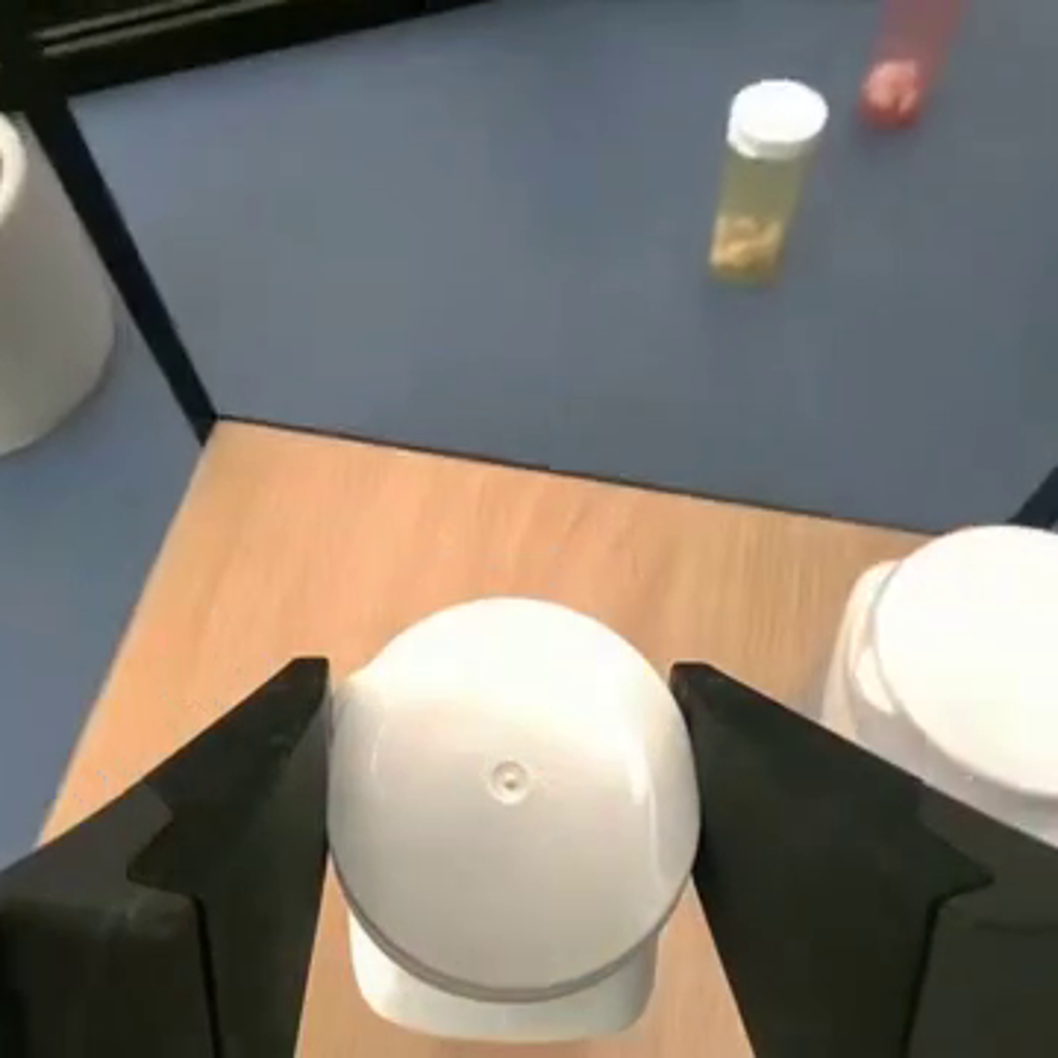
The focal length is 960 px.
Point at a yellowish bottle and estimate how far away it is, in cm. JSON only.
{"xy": [777, 113], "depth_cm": 27.3}
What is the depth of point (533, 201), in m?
0.353
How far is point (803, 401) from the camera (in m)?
0.299
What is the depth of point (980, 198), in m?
0.328
